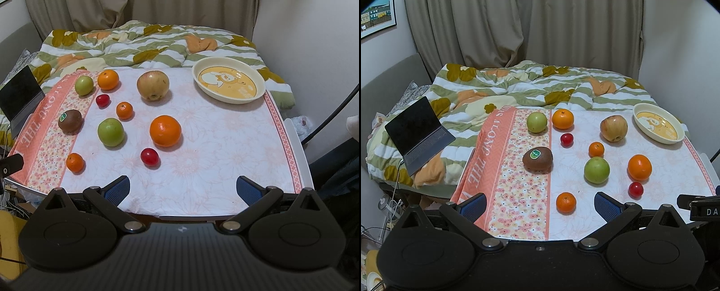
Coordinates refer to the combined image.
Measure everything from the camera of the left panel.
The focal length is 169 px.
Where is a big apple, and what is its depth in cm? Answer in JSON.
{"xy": [153, 85], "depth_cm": 33.6}
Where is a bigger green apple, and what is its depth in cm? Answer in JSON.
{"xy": [110, 132], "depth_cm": 28.5}
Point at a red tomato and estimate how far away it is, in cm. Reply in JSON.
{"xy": [102, 100], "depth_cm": 35.9}
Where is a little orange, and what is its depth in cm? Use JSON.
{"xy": [75, 162], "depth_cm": 26.1}
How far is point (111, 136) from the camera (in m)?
0.29
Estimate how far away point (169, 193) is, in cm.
26.4
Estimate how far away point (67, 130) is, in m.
0.31
